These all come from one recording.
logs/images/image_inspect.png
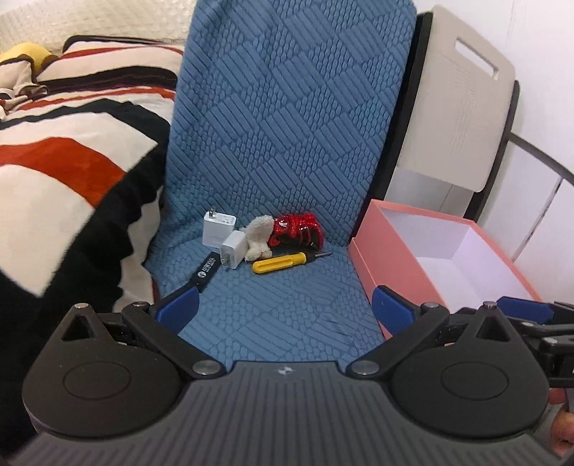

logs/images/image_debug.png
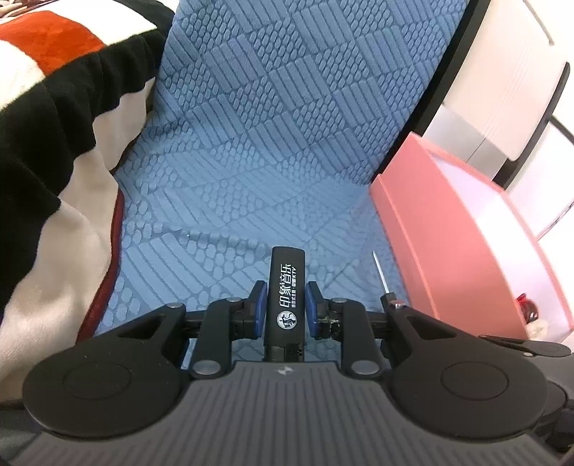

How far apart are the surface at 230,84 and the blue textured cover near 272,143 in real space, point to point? 105 mm
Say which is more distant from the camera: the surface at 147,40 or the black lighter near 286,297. the surface at 147,40
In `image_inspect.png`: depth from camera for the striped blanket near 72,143 254 mm
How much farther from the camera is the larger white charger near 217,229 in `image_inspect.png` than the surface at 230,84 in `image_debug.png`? 113 mm
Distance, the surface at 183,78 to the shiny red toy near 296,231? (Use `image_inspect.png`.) 310 mm
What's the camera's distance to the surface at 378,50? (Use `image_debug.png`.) 286 mm
